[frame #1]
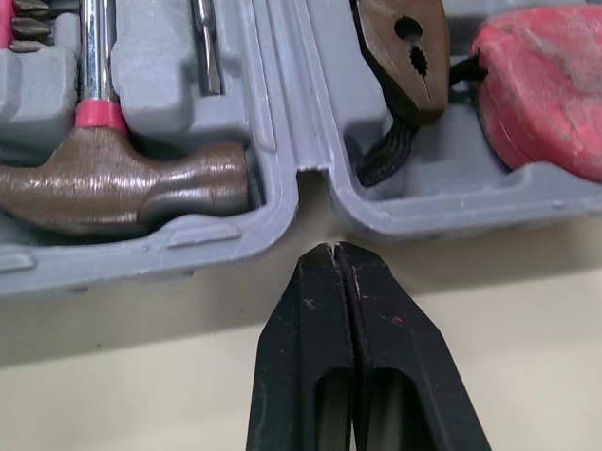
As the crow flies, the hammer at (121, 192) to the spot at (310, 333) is 2.0 inches.
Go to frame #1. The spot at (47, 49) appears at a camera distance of 3.7 inches.
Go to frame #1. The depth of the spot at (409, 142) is 3.8 inches.
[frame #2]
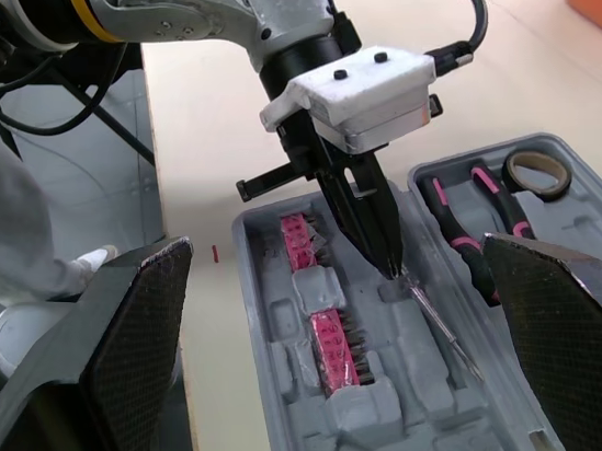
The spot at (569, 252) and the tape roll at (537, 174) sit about 10.3 inches from each other.
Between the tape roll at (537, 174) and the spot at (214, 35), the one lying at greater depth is the tape roll at (537, 174).
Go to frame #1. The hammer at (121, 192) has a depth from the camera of 3.2 inches.
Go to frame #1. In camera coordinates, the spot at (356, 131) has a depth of 3.7 inches.
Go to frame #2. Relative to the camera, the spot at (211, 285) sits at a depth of 11.8 inches.
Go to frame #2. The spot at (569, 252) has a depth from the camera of 3.1 inches.
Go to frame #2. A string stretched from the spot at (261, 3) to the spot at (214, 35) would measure 1.4 inches.
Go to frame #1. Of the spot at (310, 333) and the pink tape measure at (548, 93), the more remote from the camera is the pink tape measure at (548, 93).
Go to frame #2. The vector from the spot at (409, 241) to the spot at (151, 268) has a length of 8.7 inches.
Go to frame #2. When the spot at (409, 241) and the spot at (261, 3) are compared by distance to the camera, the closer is the spot at (261, 3).
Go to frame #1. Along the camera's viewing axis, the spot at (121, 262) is 2.9 inches out.
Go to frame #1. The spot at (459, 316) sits 3.7 inches from the camera.
